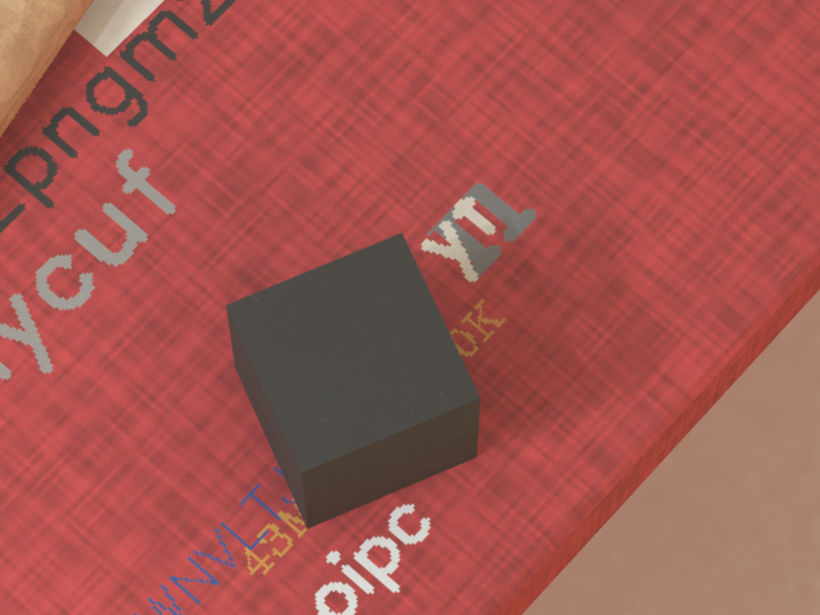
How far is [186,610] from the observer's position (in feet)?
2.396

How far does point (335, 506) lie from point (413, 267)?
5.7cm

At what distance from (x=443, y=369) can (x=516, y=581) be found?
0.056m

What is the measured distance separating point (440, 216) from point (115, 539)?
0.342 feet

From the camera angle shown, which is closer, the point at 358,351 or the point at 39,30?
the point at 358,351

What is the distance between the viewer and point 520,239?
761 millimetres

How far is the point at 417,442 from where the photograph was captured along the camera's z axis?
2.342 ft

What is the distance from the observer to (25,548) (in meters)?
0.735

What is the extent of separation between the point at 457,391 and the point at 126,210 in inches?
4.03

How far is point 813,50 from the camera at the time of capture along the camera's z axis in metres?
0.777

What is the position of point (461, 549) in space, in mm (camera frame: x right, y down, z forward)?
(11, 53, 735)

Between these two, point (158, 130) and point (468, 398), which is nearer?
point (468, 398)

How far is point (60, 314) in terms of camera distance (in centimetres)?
75.4

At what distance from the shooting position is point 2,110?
0.752 metres

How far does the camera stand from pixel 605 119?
2.529ft

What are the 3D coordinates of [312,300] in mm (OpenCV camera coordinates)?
(-21, -1, 712)

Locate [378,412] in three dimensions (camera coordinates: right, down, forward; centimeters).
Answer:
(-0.7, 2.2, 70.3)

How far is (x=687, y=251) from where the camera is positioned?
76.0 cm

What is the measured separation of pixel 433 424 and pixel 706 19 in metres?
0.133

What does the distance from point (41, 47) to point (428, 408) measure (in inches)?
5.08

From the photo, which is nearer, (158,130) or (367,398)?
(367,398)
